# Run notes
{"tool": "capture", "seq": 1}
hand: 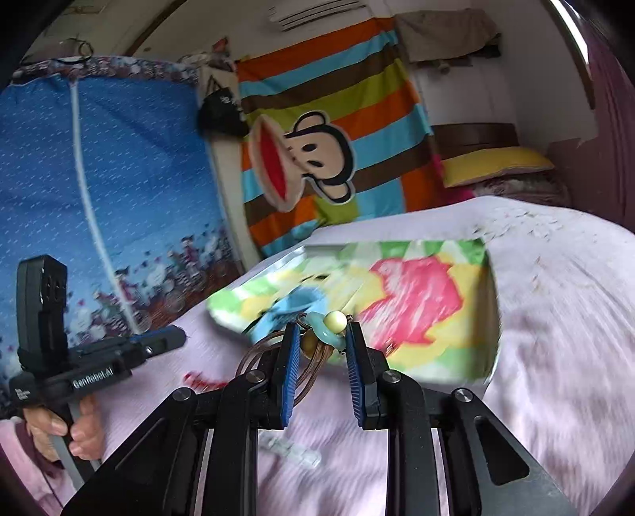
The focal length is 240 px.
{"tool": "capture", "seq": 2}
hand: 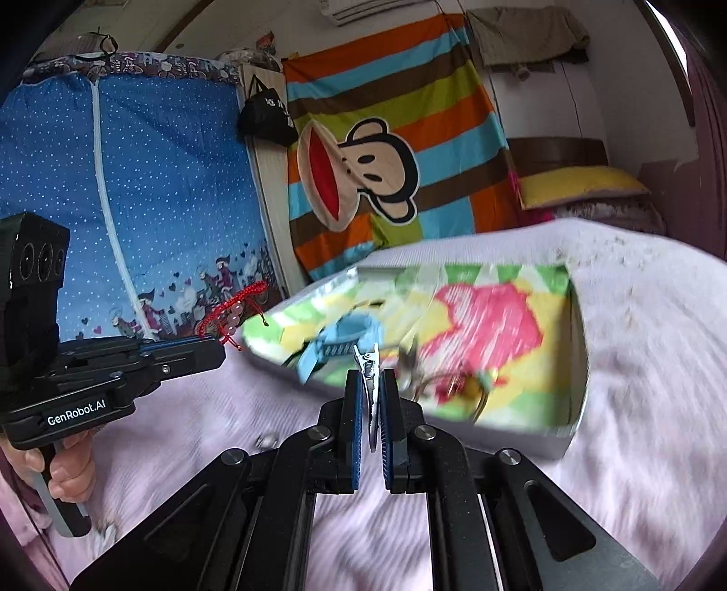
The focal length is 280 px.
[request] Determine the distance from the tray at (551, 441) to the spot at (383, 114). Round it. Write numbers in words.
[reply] One hundred seventy-five centimetres.
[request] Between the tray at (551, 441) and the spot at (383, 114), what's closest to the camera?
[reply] The tray at (551, 441).
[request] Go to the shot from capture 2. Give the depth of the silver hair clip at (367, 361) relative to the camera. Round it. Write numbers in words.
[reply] Thirteen centimetres.
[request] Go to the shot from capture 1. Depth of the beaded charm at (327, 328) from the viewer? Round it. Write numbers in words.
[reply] Twelve centimetres.
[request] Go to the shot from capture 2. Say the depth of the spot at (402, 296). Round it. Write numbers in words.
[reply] Forty centimetres.
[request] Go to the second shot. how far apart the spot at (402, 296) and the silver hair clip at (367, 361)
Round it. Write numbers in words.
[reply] Twenty-eight centimetres.
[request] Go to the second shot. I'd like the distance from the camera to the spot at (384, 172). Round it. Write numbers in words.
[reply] One hundred forty-two centimetres.
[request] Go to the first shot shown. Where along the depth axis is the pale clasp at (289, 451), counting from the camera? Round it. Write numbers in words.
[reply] Sixteen centimetres.
